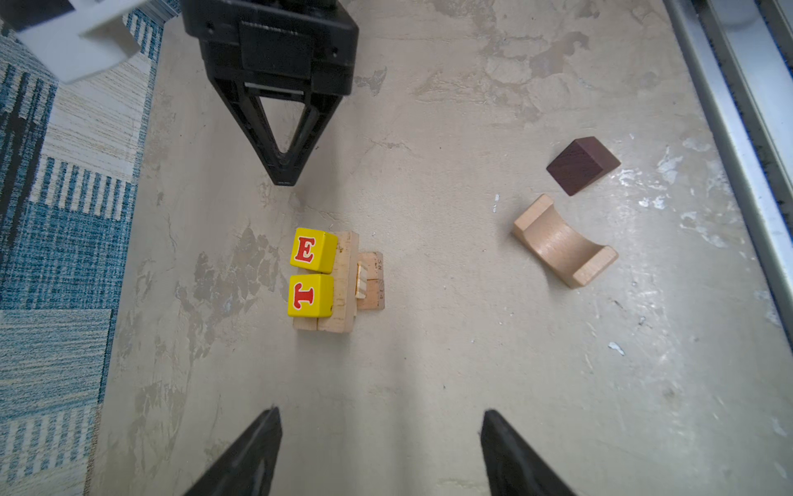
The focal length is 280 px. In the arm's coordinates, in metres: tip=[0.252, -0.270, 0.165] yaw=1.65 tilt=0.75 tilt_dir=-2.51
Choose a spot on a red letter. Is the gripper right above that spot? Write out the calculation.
Red letter: pixel (301, 295)
Going straight down, the gripper lands at: (458, 331)
Offset right in the picture ≈ -0.101 m
Offset up in the picture ≈ 0.029 m
Picture right, in the arm's axes = (cos(yaw), sin(yaw)) = (cos(1.65), sin(1.65)) = (-0.079, 0.997)
Picture up, in the arm's axes = (-sin(yaw), cos(yaw)) = (-0.997, -0.079)
Move = offset right * picture right + offset up * picture up = -0.101 * (-0.079, 0.997) + 0.029 * (-0.997, -0.079) = (-0.021, -0.103) m
Target = tip + move = (0.252, -0.270) + (-0.021, -0.103) = (0.231, -0.373) m
Distance to move = sqrt((-0.021)^2 + (-0.103)^2) = 0.105 m
Lined up (within 0.02 m)? 0.105 >= 0.02, so no
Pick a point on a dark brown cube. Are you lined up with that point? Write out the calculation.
Dark brown cube: pixel (585, 162)
Going straight down, the gripper lands at: (458, 331)
Offset right in the picture ≈ 0.098 m
Offset up in the picture ≈ 0.119 m
Picture right, in the arm's axes = (cos(yaw), sin(yaw)) = (cos(1.65), sin(1.65)) = (-0.079, 0.997)
Picture up, in the arm's axes = (-sin(yaw), cos(yaw)) = (-0.997, -0.079)
Move = offset right * picture right + offset up * picture up = 0.098 * (-0.079, 0.997) + 0.119 * (-0.997, -0.079) = (-0.126, 0.088) m
Target = tip + move = (0.252, -0.270) + (-0.126, 0.088) = (0.126, -0.182) m
Distance to move = sqrt((-0.126)^2 + 0.088^2) = 0.154 m
Lined up (within 0.02 m)? 0.154 >= 0.02, so no
